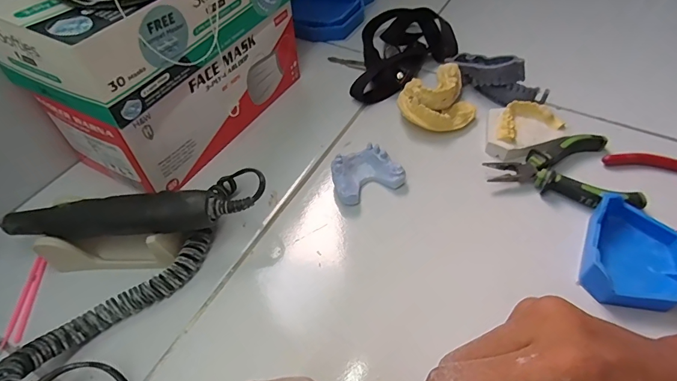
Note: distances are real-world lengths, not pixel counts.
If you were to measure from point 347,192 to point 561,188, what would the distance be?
171 millimetres

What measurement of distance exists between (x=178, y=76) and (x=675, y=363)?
0.325 meters

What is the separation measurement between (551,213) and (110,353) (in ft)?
1.075

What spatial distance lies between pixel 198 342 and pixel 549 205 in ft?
0.911

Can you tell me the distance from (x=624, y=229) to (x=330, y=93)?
291 millimetres

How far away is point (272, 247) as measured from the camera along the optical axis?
1.029 ft

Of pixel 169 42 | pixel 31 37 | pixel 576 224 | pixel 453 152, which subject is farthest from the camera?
pixel 453 152

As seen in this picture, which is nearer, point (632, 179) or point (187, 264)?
point (187, 264)

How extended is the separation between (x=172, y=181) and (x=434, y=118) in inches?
8.98

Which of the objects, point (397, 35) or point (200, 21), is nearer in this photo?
point (200, 21)

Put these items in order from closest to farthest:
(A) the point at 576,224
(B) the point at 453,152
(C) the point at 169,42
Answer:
(C) the point at 169,42, (A) the point at 576,224, (B) the point at 453,152

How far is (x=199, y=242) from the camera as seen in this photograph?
0.999ft

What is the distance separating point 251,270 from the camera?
0.996 ft

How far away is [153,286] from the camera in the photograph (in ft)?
0.920

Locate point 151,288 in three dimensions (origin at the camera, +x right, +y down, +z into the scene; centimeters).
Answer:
(-12.4, 6.5, 27.9)

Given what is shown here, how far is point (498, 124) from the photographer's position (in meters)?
0.364

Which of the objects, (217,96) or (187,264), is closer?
(187,264)

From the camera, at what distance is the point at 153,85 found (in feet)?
0.913

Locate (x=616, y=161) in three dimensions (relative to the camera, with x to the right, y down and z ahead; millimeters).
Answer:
(237, -25, 342)

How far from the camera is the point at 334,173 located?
1.095ft

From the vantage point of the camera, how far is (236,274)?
30.1cm

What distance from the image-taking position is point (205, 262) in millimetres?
308

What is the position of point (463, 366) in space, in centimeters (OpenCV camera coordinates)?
(5.3, 7.4, 17.2)
